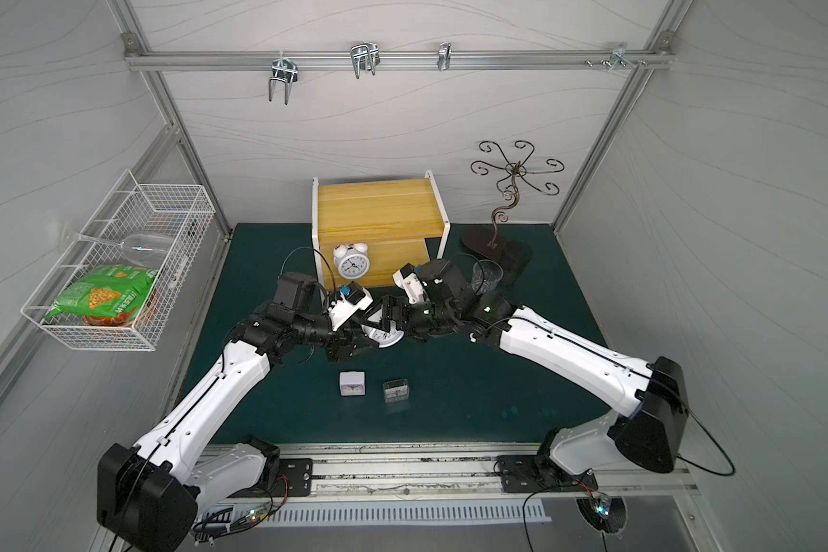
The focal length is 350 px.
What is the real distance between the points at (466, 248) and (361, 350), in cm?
62.8
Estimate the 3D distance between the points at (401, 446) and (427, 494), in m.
0.113
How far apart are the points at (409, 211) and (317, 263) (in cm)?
24.5
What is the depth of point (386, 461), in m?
0.779
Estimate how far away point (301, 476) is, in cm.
74.2
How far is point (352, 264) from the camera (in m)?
0.861
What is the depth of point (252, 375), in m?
0.499
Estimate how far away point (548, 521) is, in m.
0.703
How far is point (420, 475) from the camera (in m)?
0.762
